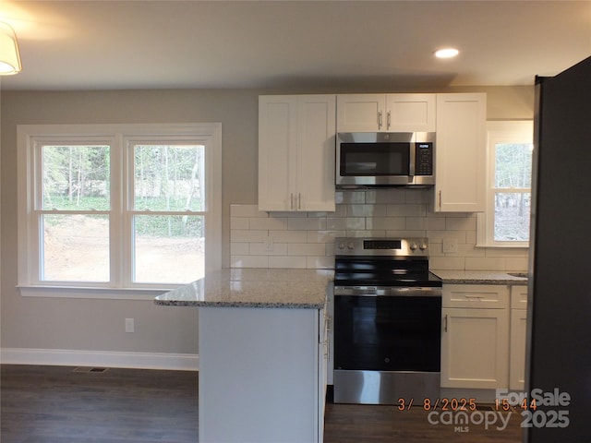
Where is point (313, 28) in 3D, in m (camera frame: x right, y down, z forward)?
(0.10, -1.03, 1.98)

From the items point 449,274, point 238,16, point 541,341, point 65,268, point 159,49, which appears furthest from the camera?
point 65,268

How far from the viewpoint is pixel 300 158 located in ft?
9.02

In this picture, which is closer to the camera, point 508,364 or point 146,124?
point 508,364

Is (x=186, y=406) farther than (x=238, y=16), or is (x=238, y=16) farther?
(x=186, y=406)

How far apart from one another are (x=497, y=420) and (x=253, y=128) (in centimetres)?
270

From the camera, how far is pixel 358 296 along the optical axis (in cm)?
249

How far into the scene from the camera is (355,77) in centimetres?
275

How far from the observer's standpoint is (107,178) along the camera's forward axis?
316 centimetres

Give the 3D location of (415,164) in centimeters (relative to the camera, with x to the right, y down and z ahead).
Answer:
(85, -40, 263)

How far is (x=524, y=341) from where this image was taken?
2.55m

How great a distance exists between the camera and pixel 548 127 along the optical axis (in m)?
0.92

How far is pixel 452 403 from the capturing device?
8.45 ft

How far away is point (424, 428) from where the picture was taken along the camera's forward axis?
228 cm

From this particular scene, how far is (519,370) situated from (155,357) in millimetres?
2760

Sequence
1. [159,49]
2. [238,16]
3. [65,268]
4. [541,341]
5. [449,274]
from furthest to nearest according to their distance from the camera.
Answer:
[65,268] → [449,274] → [159,49] → [238,16] → [541,341]

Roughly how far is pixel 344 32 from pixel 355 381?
2.18m

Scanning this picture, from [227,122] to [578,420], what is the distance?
2.82m

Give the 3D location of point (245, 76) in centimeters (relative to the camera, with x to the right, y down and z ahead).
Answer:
(-37, -107, 274)

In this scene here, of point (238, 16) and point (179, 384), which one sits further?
point (179, 384)

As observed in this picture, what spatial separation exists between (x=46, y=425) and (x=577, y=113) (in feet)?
9.89

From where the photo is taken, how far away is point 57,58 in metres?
2.44

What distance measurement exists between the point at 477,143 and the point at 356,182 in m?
0.91
